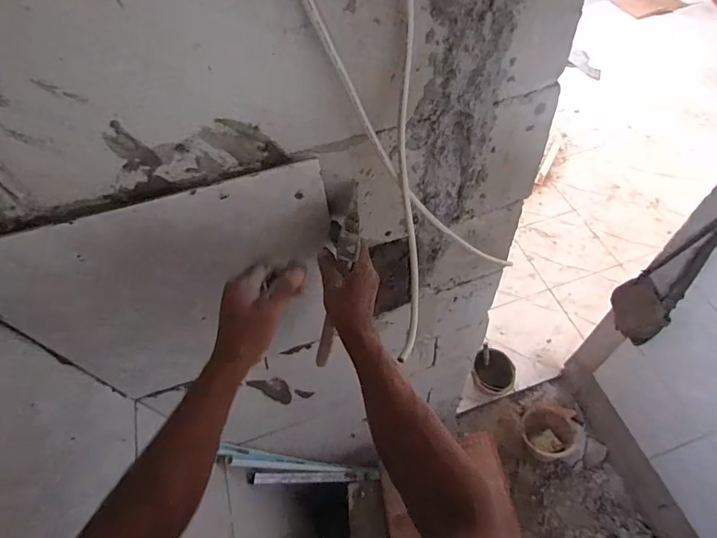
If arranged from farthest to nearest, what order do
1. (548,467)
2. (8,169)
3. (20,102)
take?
1. (548,467)
2. (8,169)
3. (20,102)

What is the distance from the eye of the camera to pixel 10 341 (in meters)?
0.523

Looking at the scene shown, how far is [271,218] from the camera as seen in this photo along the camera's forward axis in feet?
1.671

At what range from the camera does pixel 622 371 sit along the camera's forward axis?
1633mm

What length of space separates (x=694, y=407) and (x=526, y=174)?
130.3 cm

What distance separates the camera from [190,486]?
399mm

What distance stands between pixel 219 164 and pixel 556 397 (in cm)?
222.3

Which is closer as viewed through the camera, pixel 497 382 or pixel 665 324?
pixel 665 324

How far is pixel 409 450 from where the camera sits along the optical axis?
427 mm

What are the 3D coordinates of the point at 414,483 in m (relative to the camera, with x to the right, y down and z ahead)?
(0.059, 0.223, 0.413)

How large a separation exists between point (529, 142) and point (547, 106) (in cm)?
5.2

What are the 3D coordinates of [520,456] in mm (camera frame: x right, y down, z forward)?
(828, 957, 1997)

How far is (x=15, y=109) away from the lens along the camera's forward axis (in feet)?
1.197

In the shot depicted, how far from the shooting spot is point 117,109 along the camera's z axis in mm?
395

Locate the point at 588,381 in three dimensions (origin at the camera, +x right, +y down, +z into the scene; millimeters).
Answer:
(1151, 563, 1955)

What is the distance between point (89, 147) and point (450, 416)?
1.531 meters

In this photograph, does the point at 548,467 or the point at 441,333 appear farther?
the point at 548,467

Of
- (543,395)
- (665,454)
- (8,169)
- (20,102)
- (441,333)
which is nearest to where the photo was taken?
(20,102)

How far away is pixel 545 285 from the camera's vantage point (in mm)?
2526

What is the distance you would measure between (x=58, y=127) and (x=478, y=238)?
1.897 ft

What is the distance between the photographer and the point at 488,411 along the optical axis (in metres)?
2.143

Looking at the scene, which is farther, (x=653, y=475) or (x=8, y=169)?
(x=653, y=475)

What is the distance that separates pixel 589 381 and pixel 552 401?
0.254 meters
